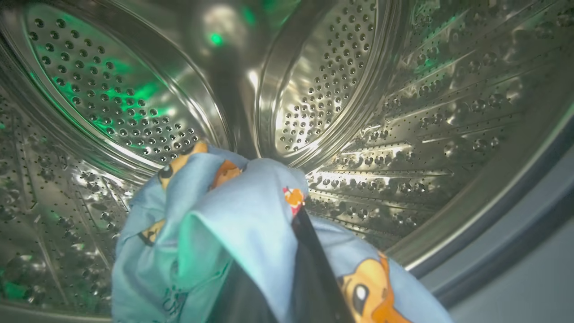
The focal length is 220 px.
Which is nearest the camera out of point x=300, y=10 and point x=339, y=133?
point x=300, y=10

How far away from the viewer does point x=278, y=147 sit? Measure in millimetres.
Approximately 348 millimeters.

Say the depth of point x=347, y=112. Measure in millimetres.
333 millimeters.

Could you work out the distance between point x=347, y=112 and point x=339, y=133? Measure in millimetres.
I'd say 34 millimeters.

